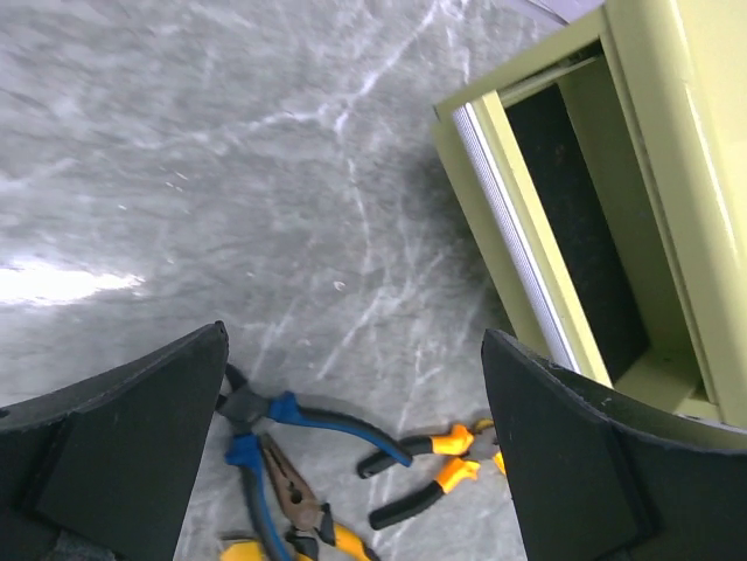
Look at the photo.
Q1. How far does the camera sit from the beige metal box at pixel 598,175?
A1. 33.1 centimeters

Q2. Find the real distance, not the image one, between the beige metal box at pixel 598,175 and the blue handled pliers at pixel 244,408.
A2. 29.2 centimeters

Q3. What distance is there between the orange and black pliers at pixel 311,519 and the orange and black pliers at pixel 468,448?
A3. 13.2 centimeters

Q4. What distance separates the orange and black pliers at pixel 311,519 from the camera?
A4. 29.6 centimeters

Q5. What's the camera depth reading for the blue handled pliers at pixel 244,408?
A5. 27.7 centimeters

